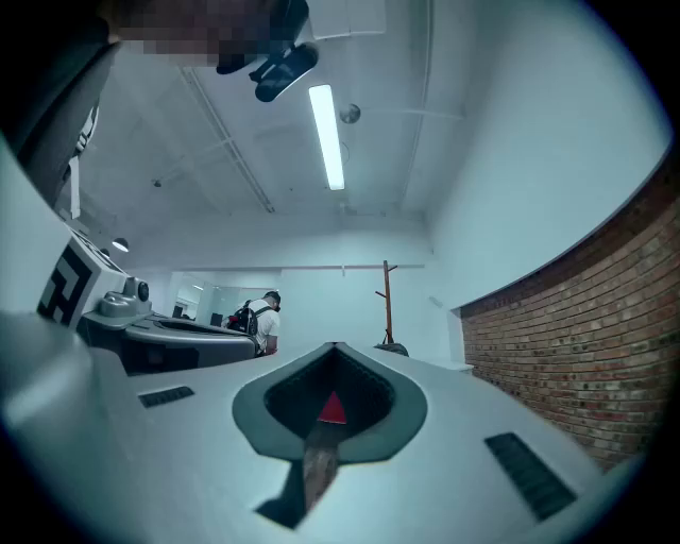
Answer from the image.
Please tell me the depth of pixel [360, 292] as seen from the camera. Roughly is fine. 8 ft.
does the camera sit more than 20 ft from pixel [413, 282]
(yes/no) No.
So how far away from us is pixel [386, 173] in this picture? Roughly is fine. 7 ft.
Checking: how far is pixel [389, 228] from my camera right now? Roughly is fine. 9 ft.
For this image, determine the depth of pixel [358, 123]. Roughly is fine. 5 ft.
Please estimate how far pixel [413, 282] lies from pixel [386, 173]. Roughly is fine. 6 ft.
